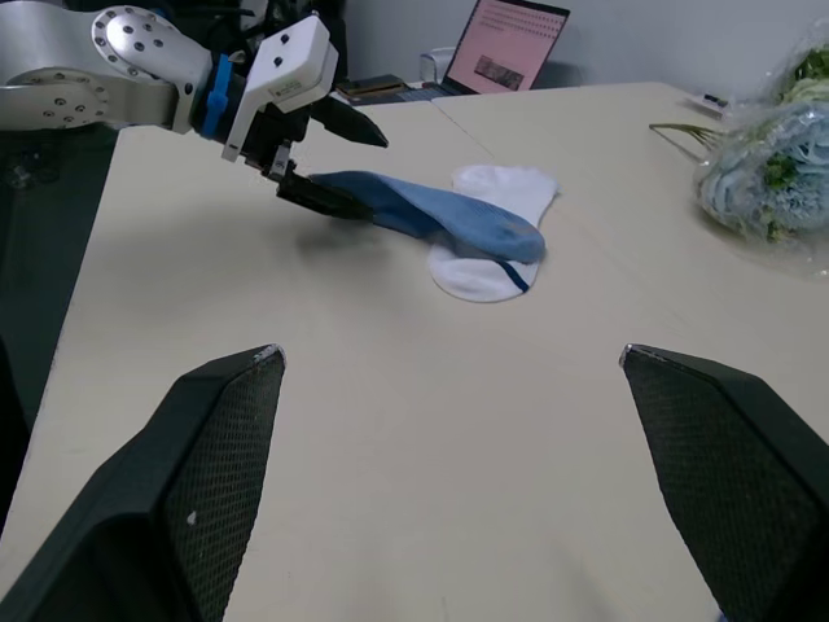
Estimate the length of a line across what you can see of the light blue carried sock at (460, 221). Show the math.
Actual size: about 15.8 cm
Edge pixels: (351, 194), (544, 242)
Size in pixels = sqrt((544 - 351)^2 + (242 - 194)^2) = 199 px
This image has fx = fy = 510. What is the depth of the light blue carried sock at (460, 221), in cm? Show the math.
Distance from the camera = focal length * actual size / size in pixels = 510 * 15.8 / 199 = 40.5 cm
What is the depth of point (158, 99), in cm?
31.5
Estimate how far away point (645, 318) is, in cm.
34.1
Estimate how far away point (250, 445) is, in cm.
8.2
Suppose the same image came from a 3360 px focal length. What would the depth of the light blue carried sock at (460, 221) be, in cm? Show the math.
Distance from the camera = focal length * actual size / size in pixels = 3360 * 15.8 / 199 = 266.8 cm
